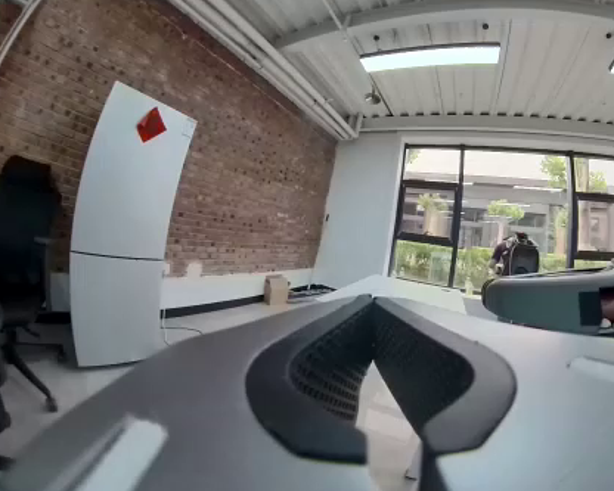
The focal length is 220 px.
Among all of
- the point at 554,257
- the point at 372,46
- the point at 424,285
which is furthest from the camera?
the point at 554,257

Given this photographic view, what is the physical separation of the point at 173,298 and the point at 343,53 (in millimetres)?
3048

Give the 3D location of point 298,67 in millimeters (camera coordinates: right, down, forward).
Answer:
(-227, -2210, 2283)

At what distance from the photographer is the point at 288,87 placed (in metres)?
2.283

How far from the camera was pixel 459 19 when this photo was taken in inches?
31.81

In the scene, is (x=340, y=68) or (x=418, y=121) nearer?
(x=340, y=68)

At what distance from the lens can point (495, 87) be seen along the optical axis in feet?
4.931

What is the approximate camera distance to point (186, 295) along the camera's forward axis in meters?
2.194

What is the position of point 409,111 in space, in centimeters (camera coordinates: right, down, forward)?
(146.1, -197.2, 263.3)

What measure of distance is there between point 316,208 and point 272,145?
128.7 cm

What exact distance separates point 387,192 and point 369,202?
0.325 meters

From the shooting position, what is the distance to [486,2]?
599 mm

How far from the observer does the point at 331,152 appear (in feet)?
11.528

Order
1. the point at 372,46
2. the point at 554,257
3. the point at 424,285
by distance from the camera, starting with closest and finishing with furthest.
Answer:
the point at 424,285, the point at 372,46, the point at 554,257

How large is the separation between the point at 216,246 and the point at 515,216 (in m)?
3.819

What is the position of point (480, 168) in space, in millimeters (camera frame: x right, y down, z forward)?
(2540, -1049, 2491)

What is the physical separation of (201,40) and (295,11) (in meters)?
0.945

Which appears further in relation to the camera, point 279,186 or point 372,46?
point 279,186

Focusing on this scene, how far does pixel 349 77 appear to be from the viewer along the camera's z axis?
2.271m

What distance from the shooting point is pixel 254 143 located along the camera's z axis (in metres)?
2.367

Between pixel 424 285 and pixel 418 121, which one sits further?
pixel 418 121

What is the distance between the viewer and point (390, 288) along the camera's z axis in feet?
3.991

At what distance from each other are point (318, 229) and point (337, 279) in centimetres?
86.5
